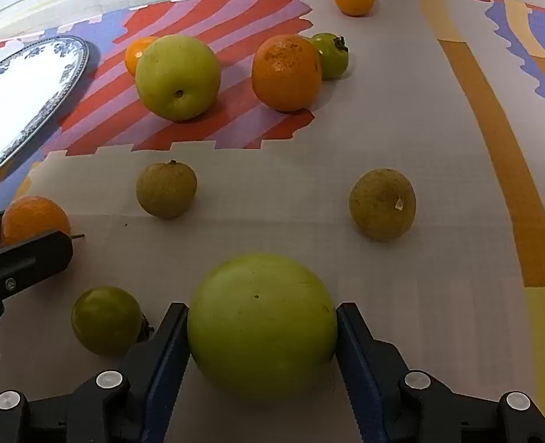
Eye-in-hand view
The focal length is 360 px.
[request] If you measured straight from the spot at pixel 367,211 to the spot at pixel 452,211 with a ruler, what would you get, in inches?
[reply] 1.9 inches.
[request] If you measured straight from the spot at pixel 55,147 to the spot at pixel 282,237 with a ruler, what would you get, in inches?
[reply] 6.7 inches.
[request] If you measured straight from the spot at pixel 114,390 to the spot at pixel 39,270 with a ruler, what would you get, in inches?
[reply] 3.3 inches.
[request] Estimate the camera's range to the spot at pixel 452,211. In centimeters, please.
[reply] 15.0 centimeters.
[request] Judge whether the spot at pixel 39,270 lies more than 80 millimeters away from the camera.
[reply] Yes.
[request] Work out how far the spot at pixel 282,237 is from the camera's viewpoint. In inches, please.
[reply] 6.0 inches.
